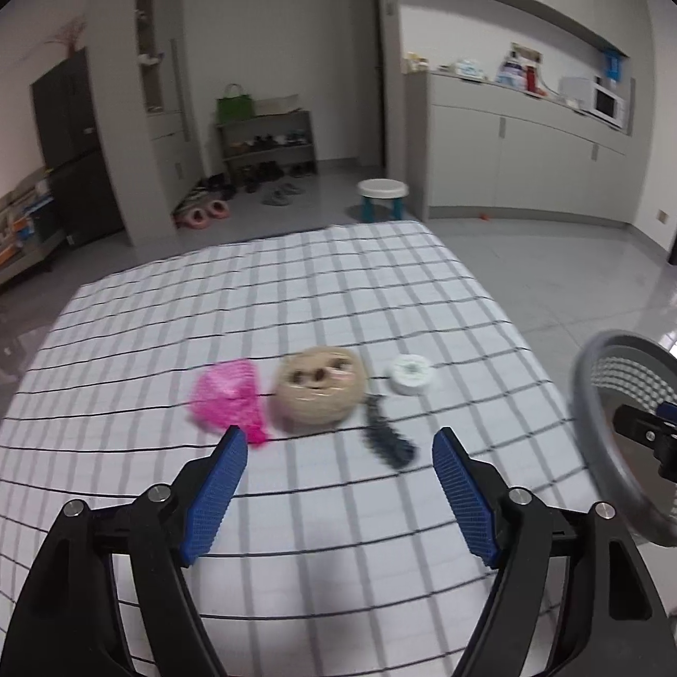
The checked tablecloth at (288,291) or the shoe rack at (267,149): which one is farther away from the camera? The shoe rack.
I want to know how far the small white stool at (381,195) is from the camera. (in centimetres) 143 cm.
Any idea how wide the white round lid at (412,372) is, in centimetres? 4 cm.
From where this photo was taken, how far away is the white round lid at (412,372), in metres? 0.27 m.
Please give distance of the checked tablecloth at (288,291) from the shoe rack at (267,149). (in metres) 2.47 m.
